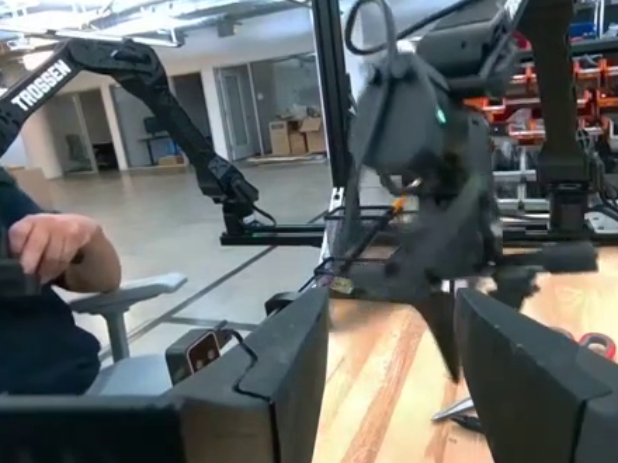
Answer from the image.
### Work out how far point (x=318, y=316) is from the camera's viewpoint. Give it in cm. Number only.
9

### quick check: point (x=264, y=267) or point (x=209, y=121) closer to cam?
point (x=264, y=267)

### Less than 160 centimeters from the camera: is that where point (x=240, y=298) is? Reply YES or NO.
NO

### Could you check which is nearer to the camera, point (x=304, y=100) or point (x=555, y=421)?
point (x=555, y=421)

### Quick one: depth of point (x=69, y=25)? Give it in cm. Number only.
482

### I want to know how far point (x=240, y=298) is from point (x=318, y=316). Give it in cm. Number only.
278

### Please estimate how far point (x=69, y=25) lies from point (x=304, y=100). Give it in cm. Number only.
249

